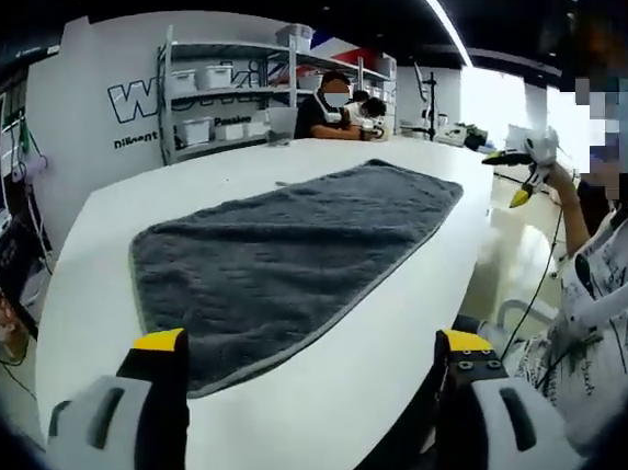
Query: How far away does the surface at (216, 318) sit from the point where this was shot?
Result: The camera is 18.3cm from the surface at (216, 318).
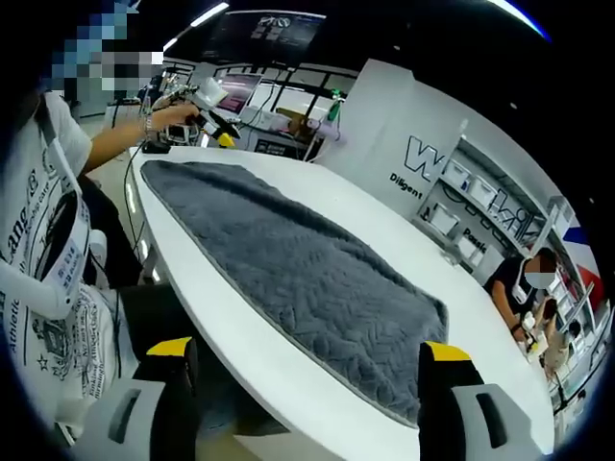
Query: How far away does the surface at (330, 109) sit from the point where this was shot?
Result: The camera is 218.2cm from the surface at (330, 109).
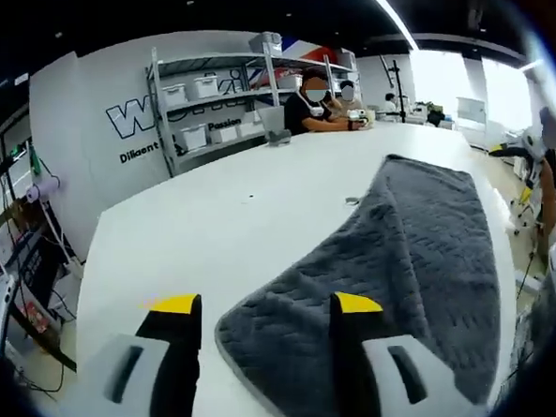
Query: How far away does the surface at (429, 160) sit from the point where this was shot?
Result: The camera is 54.1cm from the surface at (429, 160).
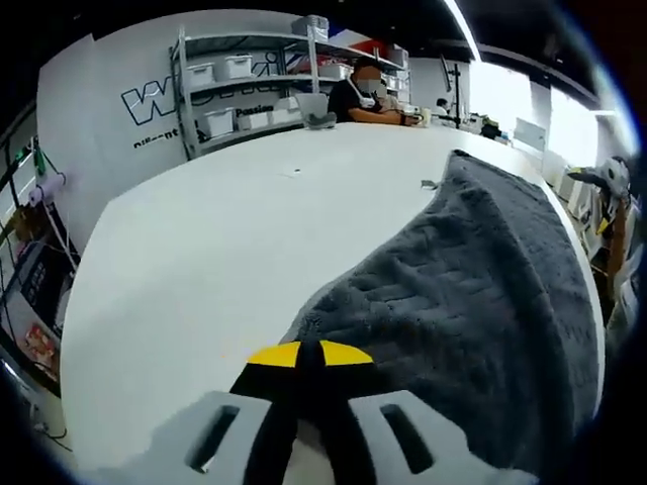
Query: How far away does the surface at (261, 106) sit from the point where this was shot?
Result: The camera is 230.6cm from the surface at (261, 106).
